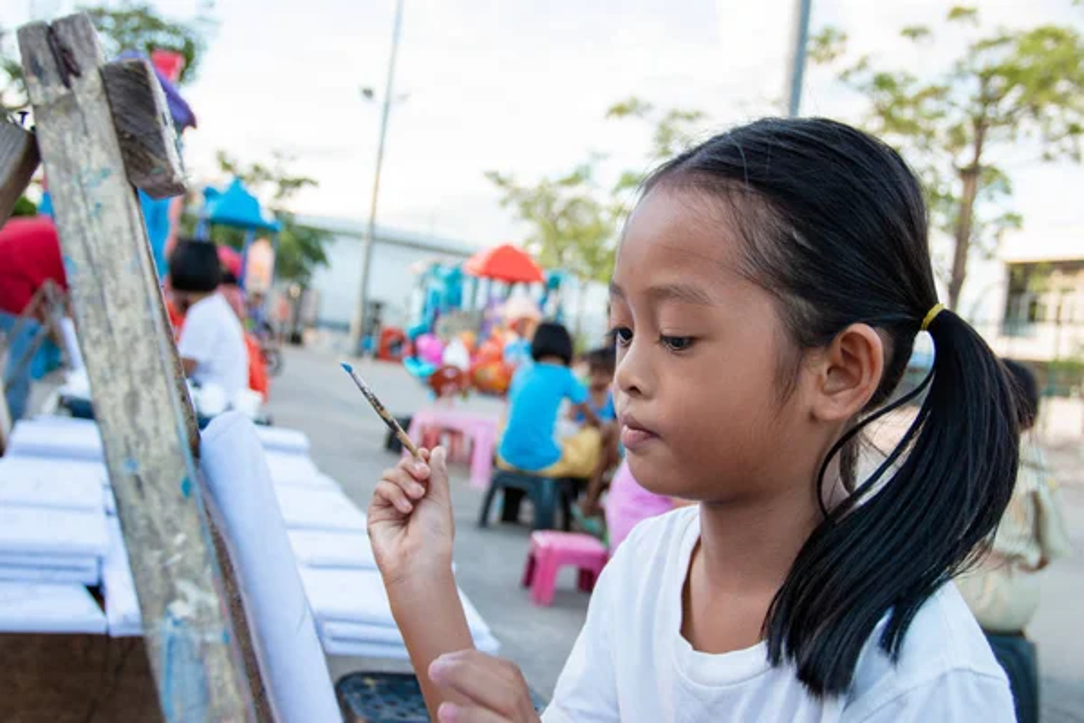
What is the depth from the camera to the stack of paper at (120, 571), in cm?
166.3
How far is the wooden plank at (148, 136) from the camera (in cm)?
80.5
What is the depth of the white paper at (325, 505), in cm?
255.5
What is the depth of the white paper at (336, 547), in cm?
221.5
